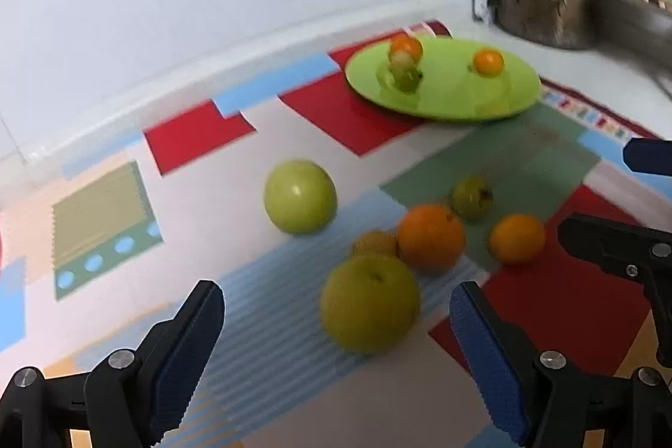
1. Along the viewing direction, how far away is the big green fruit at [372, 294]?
157 millimetres
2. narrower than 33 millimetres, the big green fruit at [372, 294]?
no
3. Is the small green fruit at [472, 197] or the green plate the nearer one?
the small green fruit
